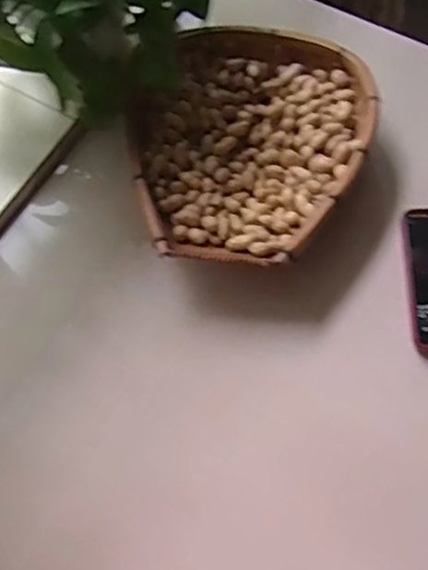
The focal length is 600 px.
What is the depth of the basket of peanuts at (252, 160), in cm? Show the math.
Edges: (128, 125), (377, 125)
Actual size ≈ 27.7 cm
Size in pixels = 377 − 128 = 249 px
Depth = focal length × actual size ÷ size in pixels = 600 × 27.7 ÷ 249 = 66.7 cm
